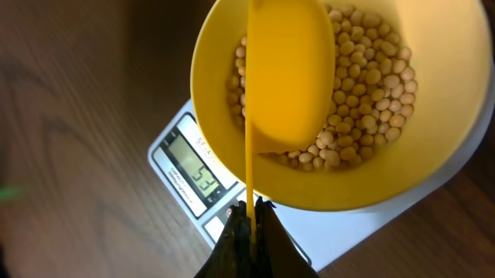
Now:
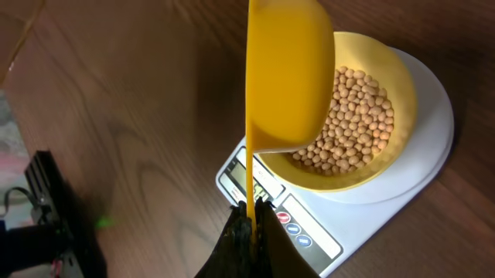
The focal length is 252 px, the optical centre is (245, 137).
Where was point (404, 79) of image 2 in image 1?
[471, 30]
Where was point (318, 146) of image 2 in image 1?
hidden
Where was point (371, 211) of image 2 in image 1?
[354, 219]
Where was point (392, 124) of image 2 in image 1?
[411, 105]
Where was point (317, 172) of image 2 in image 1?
[292, 165]
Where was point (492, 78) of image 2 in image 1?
out of view
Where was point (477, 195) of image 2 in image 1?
[485, 205]
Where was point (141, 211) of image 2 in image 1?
[48, 186]
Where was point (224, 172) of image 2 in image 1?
[160, 146]
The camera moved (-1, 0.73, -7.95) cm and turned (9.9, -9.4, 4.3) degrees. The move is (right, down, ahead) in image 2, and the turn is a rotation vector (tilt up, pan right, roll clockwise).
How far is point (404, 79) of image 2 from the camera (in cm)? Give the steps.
Same point in image 1: (471, 30)
Lens distortion: small
With the camera's turn undone = (471, 30) rotated by (-9.9, 9.4, -4.3) degrees = (530, 45)
Disparity in x = 530 - 404 = 126 px
Pixels from centre = 530 - 245 = 285 px
Depth = (focal length × move right - pixels from centre × move ahead) / disparity = (252 × (-1) - 285 × (-7.95)) / 126 = (-252 - (-2265.75)) / 126 = 2013.75 / 126 = 16.0 cm
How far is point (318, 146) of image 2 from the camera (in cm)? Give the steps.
Same point in image 1: hidden, so can't triangulate
Depth ≈ 21.6 cm
